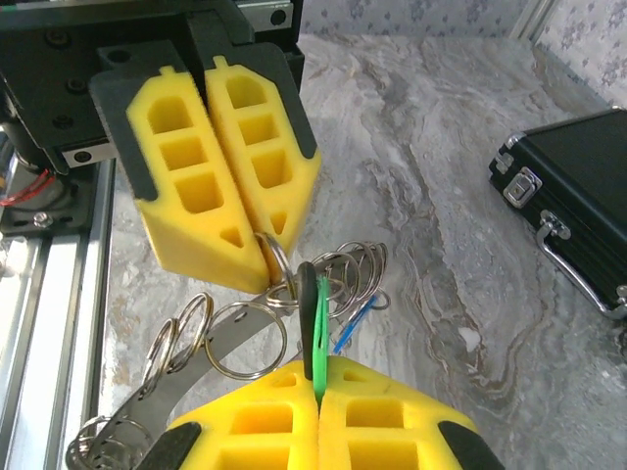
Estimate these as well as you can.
Has point 314,362 got more than 0.2 metres of space between it and the camera?
no
Has point 275,214 got more than 0.2 metres of space between it and the camera?
no
Has point 398,332 got more than 0.7 metres of space between it and the camera?
no
Has point 92,366 got more than 0.4 metres of space between it and the camera?
no
Has point 469,18 got more than 0.31 metres of space between it and the camera?
yes
Has point 409,178 got more than 0.6 metres of space between it and the camera?
no
